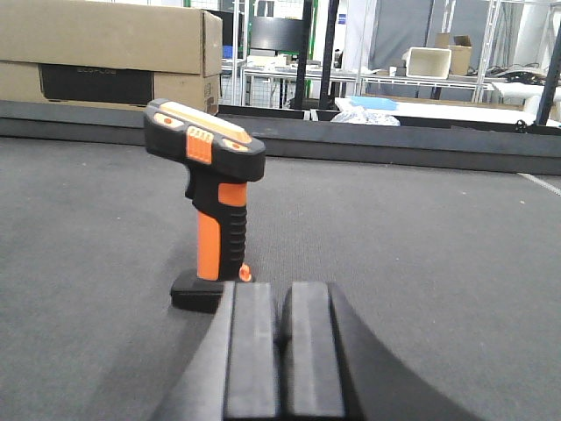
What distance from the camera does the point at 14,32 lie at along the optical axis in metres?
0.914

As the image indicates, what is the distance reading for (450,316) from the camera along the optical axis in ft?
1.389

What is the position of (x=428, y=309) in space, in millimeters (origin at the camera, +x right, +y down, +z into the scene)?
(147, 112, 433)

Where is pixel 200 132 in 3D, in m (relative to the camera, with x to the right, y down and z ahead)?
(-0.061, -0.049, 0.336)

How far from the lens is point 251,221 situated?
620 mm

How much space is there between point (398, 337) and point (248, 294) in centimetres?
31.9

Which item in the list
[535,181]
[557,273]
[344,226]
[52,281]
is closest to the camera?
[52,281]

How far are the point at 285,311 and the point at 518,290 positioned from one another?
18.15 inches

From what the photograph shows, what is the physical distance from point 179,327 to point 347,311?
310 mm

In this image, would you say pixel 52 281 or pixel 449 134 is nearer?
pixel 52 281

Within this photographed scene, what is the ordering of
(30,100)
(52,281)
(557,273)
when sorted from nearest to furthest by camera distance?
(52,281) < (557,273) < (30,100)

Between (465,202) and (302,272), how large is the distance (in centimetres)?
40.0

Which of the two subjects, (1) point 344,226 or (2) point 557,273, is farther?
(1) point 344,226

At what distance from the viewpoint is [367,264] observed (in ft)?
1.692

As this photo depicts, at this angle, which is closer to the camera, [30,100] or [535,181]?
[535,181]

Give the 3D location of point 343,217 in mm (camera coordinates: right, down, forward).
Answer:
(96, 32, 653)

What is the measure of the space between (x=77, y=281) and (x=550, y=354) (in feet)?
1.453

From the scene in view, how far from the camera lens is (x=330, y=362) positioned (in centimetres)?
8.7

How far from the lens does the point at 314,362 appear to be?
86 millimetres

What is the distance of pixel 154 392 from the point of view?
0.310 m

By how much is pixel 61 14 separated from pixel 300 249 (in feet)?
2.432

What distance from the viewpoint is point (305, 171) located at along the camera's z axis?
871 mm

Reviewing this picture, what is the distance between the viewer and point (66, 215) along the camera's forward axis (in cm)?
59.4
